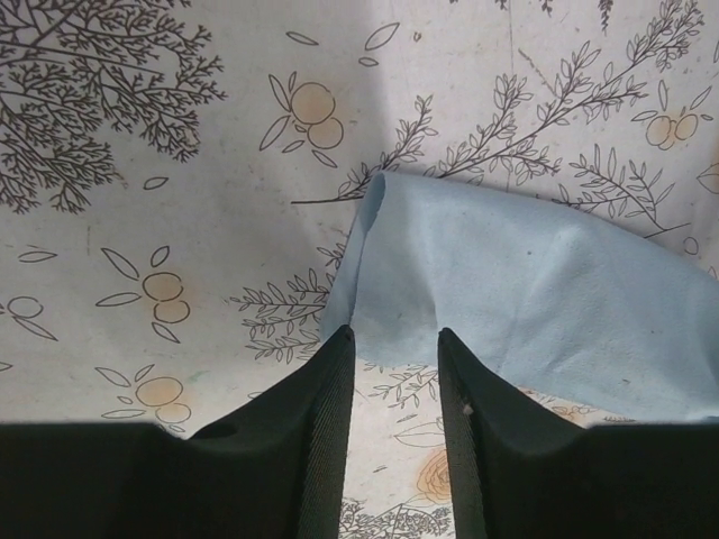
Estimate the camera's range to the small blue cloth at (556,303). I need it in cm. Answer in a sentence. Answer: The camera sees the small blue cloth at (556,303) at a depth of 14.4 centimeters.
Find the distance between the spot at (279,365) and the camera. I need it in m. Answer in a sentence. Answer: The camera is separated from the spot at (279,365) by 0.153 meters.
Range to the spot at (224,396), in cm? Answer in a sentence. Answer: From the viewpoint of this photo, the spot at (224,396) is 15.4 centimeters away.
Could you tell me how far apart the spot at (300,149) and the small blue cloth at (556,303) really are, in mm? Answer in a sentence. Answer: From the spot at (300,149) to the small blue cloth at (556,303) it is 89 millimeters.
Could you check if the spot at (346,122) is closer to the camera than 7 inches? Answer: Yes
